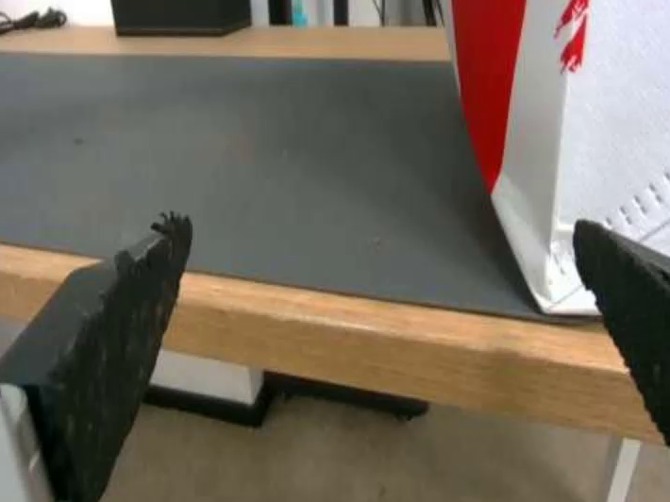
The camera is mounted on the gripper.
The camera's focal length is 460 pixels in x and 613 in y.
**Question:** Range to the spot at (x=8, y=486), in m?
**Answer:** About 0.06 m from the camera.

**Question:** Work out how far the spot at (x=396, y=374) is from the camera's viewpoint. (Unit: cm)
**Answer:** The spot at (x=396, y=374) sits about 20 cm away.

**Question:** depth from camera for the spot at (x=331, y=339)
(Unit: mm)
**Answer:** Around 206 mm.

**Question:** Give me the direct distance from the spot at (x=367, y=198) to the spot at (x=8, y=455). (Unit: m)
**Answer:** I'd say 0.24 m.

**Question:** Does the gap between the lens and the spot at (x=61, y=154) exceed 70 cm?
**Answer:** nope

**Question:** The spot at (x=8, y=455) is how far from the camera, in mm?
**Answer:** Maybe 67 mm.

